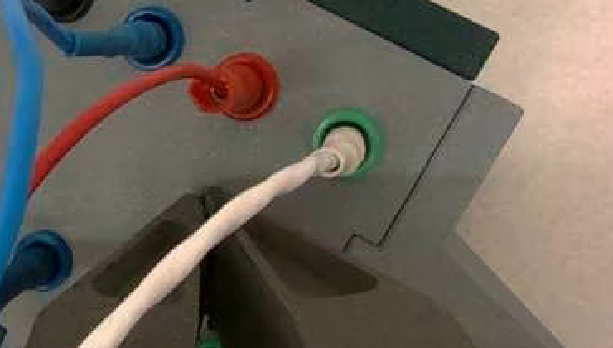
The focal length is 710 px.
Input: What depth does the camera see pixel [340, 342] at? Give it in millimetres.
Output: Pixel [340, 342] sits about 82 millimetres away.
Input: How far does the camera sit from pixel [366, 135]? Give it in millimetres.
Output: Approximately 143 millimetres.
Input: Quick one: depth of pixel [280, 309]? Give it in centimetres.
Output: Close to 9.2 centimetres.
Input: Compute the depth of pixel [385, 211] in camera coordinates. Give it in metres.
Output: I'd say 0.146 metres.
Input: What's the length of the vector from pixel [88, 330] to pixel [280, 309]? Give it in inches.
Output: That's roughly 1.0 inches.
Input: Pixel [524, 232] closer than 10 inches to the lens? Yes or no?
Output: Yes
